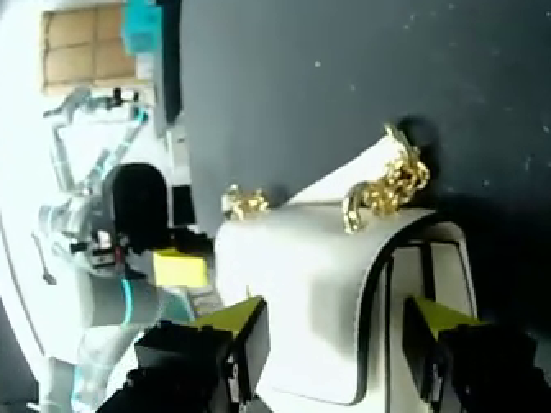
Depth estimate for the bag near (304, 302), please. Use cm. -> 12.7cm
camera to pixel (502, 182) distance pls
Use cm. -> 9.2cm
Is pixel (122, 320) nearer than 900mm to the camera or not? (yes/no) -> yes
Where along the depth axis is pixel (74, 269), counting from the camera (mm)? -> 393mm
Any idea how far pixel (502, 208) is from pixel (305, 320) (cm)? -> 8.0cm
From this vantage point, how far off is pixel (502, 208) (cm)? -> 9.4cm
